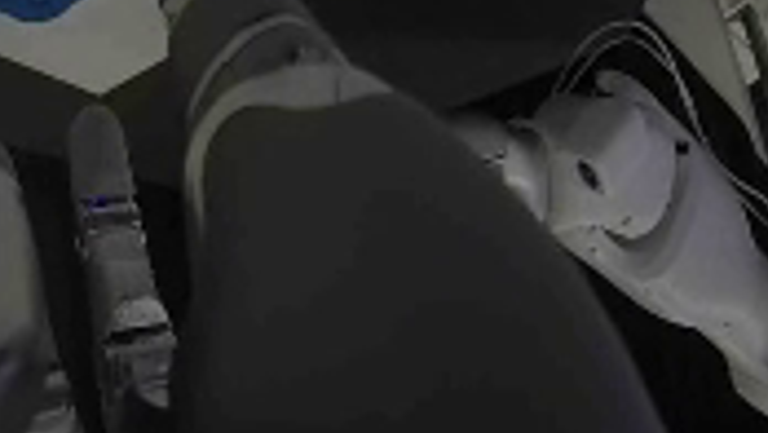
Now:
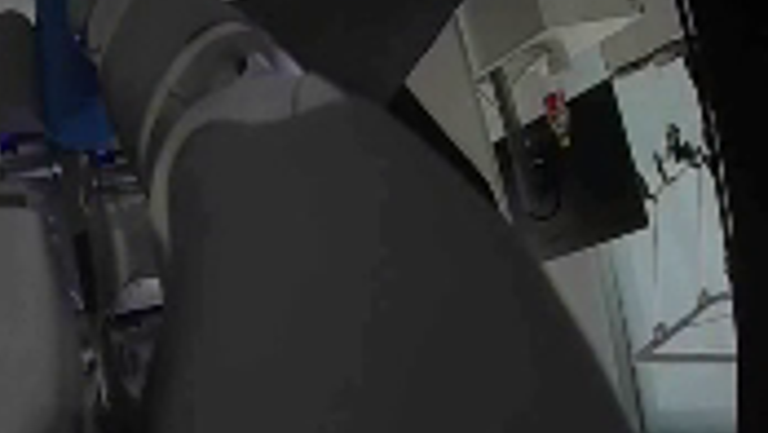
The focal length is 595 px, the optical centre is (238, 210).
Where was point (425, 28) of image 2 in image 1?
out of view
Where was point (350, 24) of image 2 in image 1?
out of view
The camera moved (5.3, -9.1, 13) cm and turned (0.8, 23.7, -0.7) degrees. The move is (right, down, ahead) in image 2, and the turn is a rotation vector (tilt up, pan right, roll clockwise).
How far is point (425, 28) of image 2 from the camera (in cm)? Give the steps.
Same point in image 1: out of view, so can't triangulate
Estimated depth ≈ 35.1 cm
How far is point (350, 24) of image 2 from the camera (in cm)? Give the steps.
Same point in image 1: out of view, so can't triangulate
Estimated depth ≈ 30.5 cm
